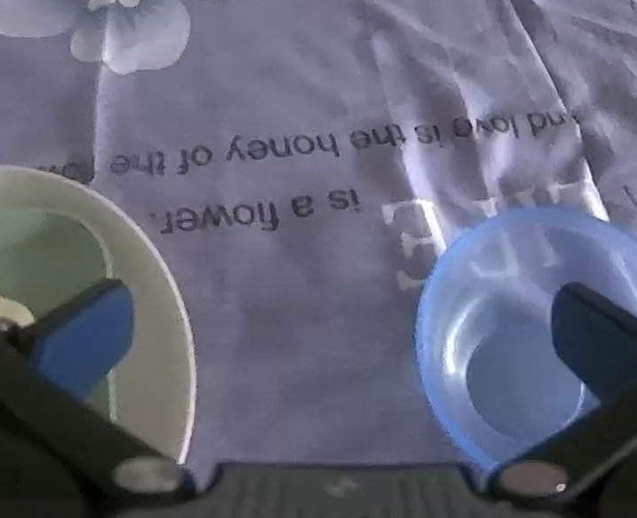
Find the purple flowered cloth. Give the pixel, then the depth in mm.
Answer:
[378,56], 324 mm

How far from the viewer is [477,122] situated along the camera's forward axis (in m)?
0.304

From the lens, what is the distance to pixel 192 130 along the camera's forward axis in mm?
294

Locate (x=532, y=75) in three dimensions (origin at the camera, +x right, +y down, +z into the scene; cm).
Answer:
(11.4, -9.5, 32.3)

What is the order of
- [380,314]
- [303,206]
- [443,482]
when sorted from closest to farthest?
[443,482] < [380,314] < [303,206]

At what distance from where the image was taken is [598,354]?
119 millimetres

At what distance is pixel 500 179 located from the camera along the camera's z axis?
29.0 centimetres

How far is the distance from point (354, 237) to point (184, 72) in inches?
4.88

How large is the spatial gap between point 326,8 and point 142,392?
0.759ft

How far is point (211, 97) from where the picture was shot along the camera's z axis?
12.00 inches

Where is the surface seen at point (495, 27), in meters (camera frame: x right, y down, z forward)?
(0.100, -0.127, 0.339)

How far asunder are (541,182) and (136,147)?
0.188 m

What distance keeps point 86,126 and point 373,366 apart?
0.565 ft

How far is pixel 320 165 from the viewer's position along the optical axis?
0.947 feet

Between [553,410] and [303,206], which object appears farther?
[303,206]

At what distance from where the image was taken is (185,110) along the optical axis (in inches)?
11.85

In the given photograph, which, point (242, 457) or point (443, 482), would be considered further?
point (242, 457)

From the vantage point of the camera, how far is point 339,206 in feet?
0.913
